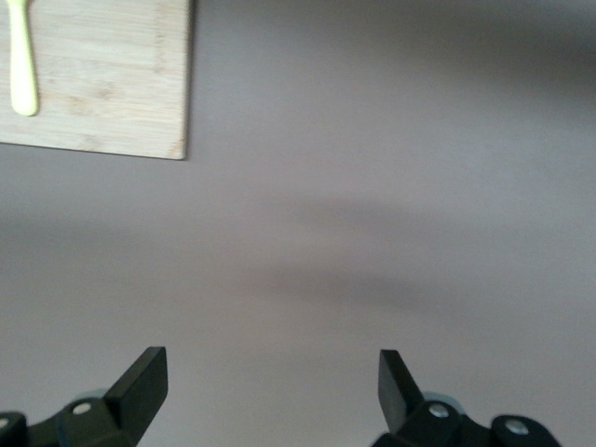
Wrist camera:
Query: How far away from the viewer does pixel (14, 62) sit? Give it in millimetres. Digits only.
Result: 369
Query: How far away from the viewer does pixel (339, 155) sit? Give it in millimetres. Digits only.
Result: 430
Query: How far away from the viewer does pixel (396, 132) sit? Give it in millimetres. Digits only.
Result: 429
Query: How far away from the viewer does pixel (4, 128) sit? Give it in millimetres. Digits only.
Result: 385
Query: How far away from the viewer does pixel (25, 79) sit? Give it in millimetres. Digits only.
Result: 373
